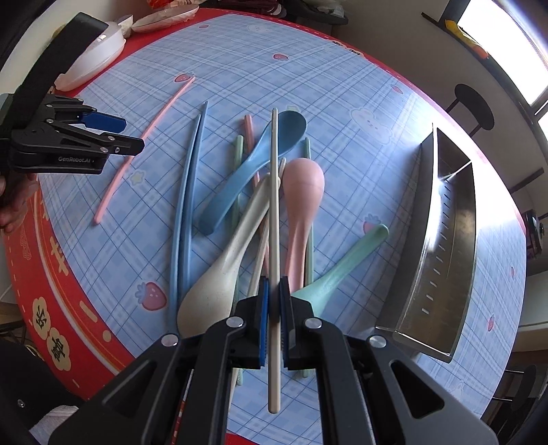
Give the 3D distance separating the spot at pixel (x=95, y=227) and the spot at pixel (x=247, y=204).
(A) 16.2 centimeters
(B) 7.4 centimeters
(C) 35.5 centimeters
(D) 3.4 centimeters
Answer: A
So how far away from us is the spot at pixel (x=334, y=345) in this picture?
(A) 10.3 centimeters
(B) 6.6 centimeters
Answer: B
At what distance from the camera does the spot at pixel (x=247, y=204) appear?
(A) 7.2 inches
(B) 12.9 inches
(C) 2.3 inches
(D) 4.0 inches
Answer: A
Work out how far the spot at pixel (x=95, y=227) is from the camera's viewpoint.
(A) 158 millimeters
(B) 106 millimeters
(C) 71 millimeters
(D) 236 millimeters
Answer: A
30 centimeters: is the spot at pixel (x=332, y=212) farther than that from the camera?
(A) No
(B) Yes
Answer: A
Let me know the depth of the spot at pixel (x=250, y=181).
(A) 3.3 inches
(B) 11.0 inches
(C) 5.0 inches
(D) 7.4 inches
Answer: D
